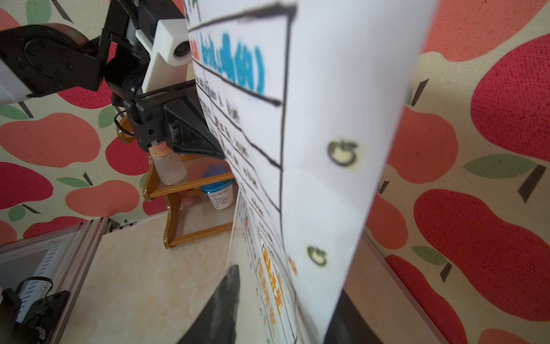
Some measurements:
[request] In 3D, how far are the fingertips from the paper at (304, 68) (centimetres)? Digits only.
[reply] 8.8
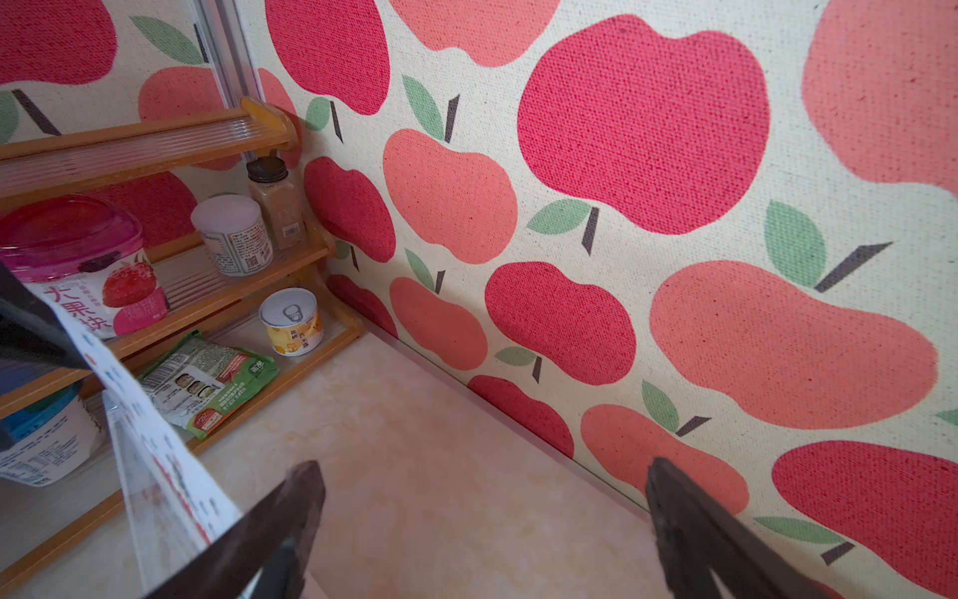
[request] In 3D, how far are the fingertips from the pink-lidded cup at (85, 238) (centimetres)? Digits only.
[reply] 40.4
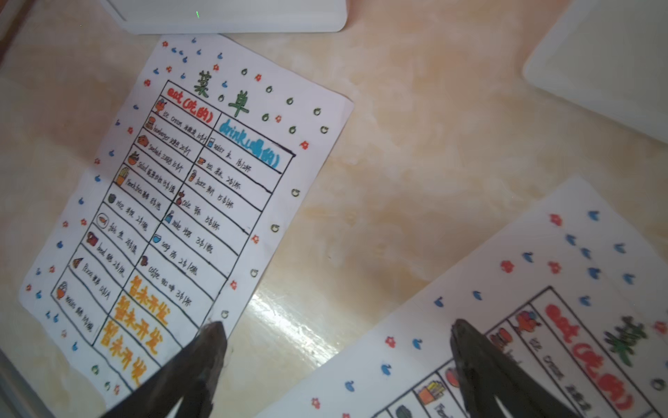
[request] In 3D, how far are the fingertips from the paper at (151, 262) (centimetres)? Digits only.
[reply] 18.9
